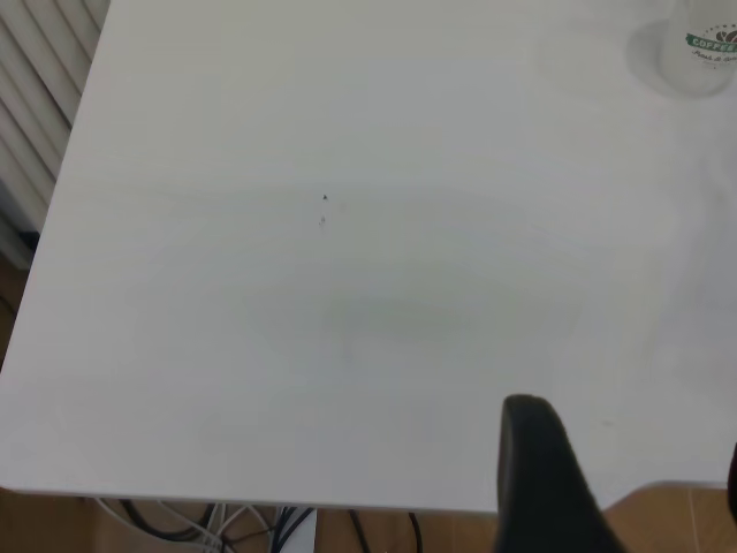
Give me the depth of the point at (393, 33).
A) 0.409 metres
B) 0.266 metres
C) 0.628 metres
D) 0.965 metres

C) 0.628 metres

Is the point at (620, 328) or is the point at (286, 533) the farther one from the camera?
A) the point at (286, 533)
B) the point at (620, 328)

A) the point at (286, 533)

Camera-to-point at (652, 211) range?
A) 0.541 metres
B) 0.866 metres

A) 0.541 metres

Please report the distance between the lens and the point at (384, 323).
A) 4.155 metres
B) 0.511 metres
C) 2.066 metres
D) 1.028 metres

B) 0.511 metres

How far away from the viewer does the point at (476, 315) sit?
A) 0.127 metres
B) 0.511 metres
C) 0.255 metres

B) 0.511 metres

